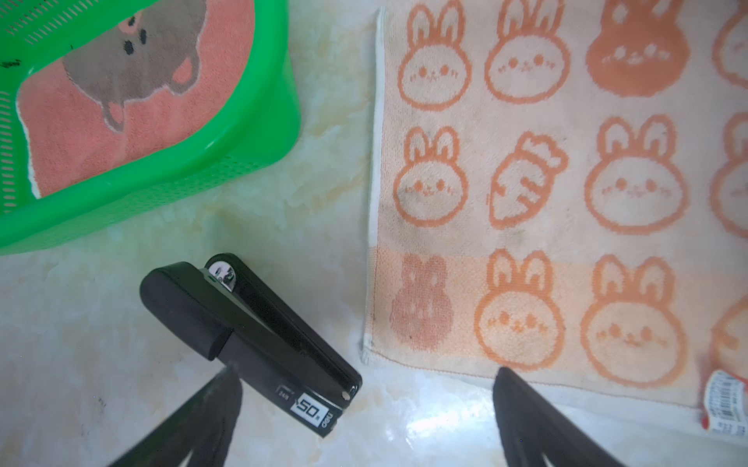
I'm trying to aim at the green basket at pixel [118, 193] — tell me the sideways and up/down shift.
11.9 cm to the left / 4.6 cm up
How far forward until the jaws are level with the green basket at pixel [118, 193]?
6.3 cm
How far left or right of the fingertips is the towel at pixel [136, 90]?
19.4 cm to the left
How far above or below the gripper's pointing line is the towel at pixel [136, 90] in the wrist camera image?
9.0 cm up
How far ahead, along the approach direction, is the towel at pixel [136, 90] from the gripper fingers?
19.4 cm
